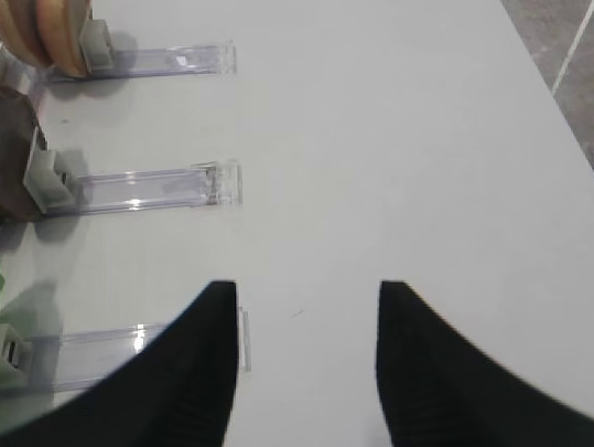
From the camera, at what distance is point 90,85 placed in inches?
18.59

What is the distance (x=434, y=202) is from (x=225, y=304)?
12.32 inches

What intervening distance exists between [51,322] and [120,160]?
0.136 metres

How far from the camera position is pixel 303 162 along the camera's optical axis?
419mm

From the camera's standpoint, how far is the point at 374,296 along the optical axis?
0.352 metres

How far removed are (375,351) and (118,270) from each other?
0.177 metres

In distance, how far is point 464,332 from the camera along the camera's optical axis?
336mm

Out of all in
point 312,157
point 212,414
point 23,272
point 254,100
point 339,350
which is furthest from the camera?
point 254,100

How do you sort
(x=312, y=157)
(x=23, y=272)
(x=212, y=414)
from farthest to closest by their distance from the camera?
1. (x=312, y=157)
2. (x=23, y=272)
3. (x=212, y=414)

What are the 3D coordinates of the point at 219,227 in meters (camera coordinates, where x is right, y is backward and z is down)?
(-0.055, -0.384, 0.003)

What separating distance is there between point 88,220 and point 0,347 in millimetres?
117

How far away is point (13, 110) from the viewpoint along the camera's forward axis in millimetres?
347

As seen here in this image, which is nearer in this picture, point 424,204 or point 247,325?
point 247,325

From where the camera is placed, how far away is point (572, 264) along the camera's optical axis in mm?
363

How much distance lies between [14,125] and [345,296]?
23.8 cm

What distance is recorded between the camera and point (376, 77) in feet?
1.557

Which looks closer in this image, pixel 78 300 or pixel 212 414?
pixel 212 414

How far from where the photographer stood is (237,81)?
1.558ft

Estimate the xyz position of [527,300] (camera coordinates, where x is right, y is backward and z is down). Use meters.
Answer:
(0.149, -0.348, 0.050)

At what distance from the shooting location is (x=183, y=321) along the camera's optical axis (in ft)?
0.321

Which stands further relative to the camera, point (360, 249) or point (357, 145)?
point (357, 145)

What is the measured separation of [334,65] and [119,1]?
0.236 meters

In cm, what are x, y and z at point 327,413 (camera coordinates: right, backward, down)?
(1.8, -31.0, 10.7)
